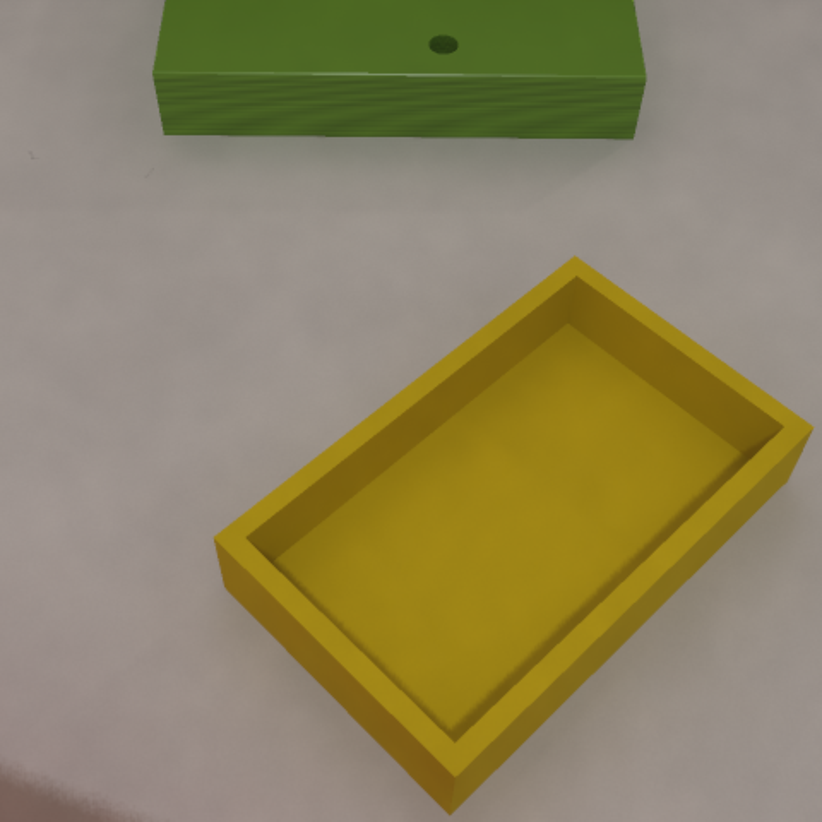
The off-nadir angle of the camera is 35 deg.
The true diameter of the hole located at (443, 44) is 1.0 cm.
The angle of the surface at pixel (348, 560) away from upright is 90 deg.
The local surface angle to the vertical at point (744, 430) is 0 deg.
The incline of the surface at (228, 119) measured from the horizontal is 90 deg.
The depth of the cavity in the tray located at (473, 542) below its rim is 2.2 cm.
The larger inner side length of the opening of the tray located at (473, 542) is 12.5 cm.
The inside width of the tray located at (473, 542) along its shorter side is 7.3 cm.
